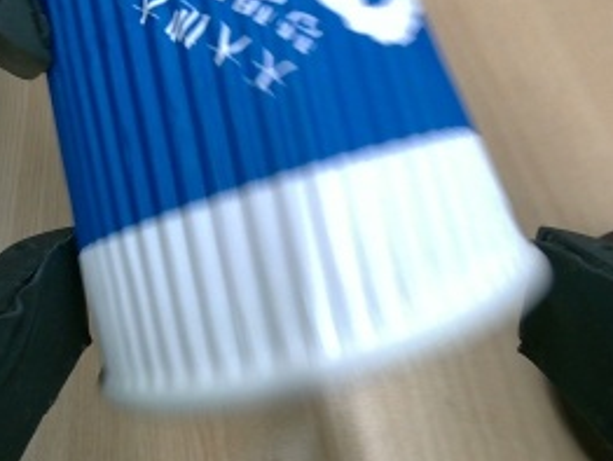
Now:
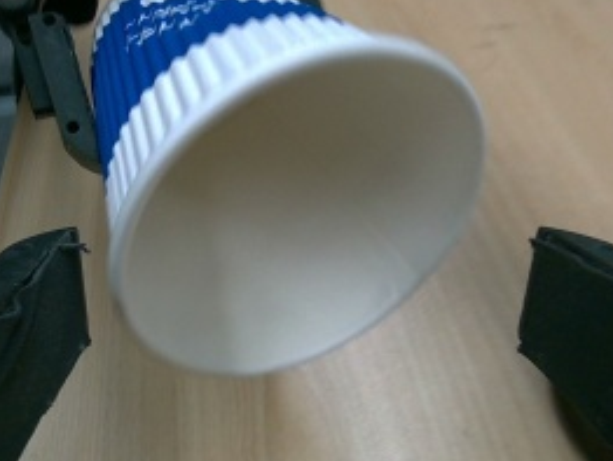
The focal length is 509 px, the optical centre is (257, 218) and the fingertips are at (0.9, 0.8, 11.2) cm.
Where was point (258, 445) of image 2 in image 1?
[214, 410]
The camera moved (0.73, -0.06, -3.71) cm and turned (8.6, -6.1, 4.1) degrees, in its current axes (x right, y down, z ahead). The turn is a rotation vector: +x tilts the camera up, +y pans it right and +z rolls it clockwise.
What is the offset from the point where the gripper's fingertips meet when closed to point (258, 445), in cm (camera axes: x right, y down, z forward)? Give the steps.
Same point in image 1: (214, 410)
Lens distortion: small
With the camera's turn undone = (214, 410) rotated by (-8.6, 6.1, -4.1) degrees = (285, 504)
Parallax in y = 504 - 445 = 59 px
Pixels from centre = 504 - 218 = 286 px
Depth = (focal length × move down - pixels from centre × move ahead) / parallax = (509 × (-0.06) - 286 × (-3.71)) / 59 = (-30.54 - (-1061.06)) / 59 = 1030.52 / 59 = 17.5 cm
Right of the camera = (x - centre x) × depth / focal length = (258 - 257) × 17.5 / 509 = 0.0 cm
Down from the camera = (y - centre y) × depth / focal length = (445 - 218) × 17.5 / 509 = 7.8 cm
From the fingertips = (right, down, depth) - fingertips = (0.0, 7.8, 17.5) - (0.9, 0.8, 11.2) = (-0.9, 7.0, 6.3) cm
Between the fingers? no
